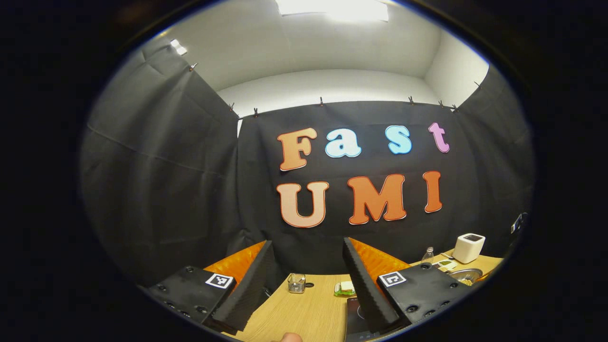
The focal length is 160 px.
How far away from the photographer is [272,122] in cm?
112.4

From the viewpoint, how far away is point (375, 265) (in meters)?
0.083

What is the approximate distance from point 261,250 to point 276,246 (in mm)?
877

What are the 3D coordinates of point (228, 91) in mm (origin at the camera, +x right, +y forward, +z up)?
(-1325, 2096, 1665)

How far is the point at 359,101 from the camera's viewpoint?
1009 millimetres

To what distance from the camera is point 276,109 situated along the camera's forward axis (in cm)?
118.6

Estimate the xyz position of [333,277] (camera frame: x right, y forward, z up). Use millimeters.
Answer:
(170, 645, -651)

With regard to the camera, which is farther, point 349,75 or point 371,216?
point 349,75

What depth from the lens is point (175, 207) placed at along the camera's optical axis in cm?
43.1

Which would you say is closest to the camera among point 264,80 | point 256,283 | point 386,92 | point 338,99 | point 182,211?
point 256,283

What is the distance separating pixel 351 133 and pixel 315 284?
104.3 centimetres

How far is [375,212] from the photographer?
75.5 centimetres

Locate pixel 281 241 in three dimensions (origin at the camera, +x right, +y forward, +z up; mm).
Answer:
(-132, 855, -480)

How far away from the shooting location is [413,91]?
162.6 centimetres

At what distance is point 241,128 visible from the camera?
111.7 centimetres

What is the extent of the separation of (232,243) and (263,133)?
0.914m

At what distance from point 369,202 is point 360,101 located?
856mm

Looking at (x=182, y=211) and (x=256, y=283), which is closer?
(x=256, y=283)

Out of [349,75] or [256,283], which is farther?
[349,75]

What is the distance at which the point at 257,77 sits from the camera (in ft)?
6.540

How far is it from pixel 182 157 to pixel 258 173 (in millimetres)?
548

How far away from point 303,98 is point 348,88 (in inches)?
28.26

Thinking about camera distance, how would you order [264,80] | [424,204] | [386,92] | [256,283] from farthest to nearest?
[264,80]
[386,92]
[424,204]
[256,283]
